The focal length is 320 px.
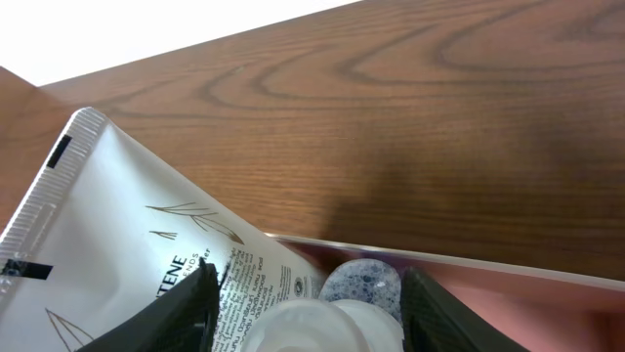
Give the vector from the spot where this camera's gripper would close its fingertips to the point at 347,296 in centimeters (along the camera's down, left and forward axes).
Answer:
(1.9, -1.7, 4.4)

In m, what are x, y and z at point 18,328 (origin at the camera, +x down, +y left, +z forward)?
(0.032, 0.061, 0.066)

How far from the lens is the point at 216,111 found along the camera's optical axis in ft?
1.28

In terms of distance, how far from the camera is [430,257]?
0.15 metres

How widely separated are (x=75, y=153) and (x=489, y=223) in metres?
0.23

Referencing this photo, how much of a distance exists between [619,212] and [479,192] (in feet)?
0.25

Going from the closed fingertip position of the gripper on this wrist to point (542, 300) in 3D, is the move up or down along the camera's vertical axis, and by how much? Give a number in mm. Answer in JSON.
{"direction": "down", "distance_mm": 40}

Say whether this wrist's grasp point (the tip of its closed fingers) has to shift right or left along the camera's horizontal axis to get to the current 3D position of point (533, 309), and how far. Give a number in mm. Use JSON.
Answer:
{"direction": "right", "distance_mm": 135}

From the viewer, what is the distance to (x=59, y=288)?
71 mm

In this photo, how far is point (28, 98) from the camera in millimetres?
666

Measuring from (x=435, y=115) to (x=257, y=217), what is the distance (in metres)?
0.18

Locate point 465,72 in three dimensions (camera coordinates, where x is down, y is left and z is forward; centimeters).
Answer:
(-8.9, -13.6, 27.6)

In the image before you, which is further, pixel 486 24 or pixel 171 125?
pixel 171 125

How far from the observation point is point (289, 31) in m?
0.40

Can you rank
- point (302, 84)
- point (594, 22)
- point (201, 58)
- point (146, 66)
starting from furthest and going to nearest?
point (146, 66) → point (201, 58) → point (302, 84) → point (594, 22)

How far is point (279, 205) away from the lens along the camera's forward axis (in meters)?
0.30

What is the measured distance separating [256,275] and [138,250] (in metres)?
0.04

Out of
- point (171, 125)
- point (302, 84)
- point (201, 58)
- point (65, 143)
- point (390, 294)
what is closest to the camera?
point (65, 143)

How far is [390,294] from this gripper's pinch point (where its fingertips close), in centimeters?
5.6

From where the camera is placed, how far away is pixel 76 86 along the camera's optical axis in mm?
593

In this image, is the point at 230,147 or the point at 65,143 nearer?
the point at 65,143

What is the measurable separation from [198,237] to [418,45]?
29.3cm

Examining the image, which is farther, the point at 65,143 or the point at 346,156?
the point at 346,156

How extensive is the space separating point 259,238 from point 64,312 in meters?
0.07

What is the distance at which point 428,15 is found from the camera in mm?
320

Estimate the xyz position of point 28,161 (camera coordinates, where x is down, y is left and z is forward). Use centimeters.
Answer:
(-2.2, 48.6, 54.3)

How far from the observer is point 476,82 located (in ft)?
0.88
